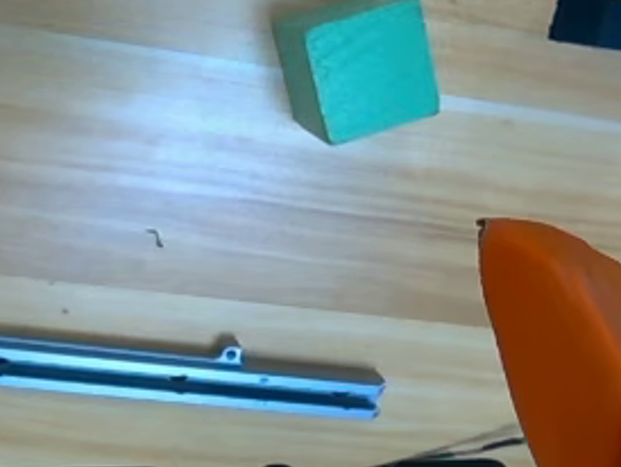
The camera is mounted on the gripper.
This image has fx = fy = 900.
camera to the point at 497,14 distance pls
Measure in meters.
0.348 meters

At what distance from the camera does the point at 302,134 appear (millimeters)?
340 millimeters

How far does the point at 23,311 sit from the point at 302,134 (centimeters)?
12.5 centimeters

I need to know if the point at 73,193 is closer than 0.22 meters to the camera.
no

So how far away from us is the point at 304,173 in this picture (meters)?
0.344 meters

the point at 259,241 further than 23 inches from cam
no

